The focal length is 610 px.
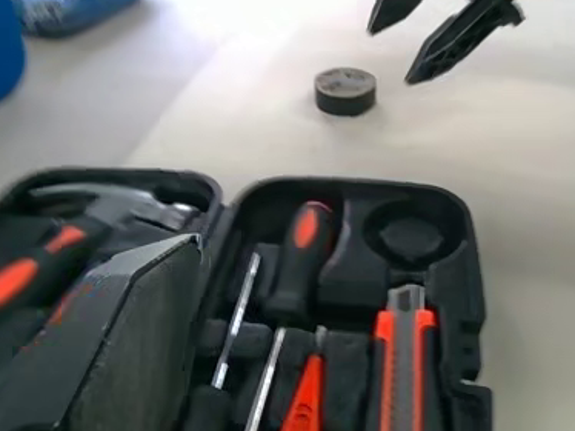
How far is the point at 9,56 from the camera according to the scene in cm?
55.2

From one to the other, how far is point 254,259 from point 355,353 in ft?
0.278

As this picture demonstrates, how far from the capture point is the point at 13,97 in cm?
56.3

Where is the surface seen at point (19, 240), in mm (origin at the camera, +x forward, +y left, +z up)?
(362, 152, -15)

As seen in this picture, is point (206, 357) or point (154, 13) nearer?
point (206, 357)

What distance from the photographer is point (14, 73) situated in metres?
0.560

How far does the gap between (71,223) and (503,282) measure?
0.249m

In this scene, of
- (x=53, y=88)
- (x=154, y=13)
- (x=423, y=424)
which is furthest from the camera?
(x=154, y=13)

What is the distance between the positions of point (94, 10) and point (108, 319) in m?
0.653

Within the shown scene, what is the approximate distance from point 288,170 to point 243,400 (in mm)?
199

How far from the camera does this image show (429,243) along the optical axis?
1.099 ft

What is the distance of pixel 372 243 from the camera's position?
0.334m

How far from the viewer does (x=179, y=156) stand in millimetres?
461

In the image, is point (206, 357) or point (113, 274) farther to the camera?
point (206, 357)

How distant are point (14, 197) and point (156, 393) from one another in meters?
0.344

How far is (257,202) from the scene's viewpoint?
0.372 m

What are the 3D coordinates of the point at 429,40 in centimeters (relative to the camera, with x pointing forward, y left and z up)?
(39.6, -9.4, 11.6)

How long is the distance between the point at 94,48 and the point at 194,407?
0.471 meters

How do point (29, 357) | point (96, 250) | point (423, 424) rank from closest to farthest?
point (29, 357) → point (423, 424) → point (96, 250)

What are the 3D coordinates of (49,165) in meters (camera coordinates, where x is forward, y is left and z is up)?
(0.473, 0.176, 0.037)

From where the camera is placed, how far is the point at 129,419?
7.3 centimetres

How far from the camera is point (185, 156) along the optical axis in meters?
0.460

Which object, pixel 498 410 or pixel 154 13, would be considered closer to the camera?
pixel 498 410
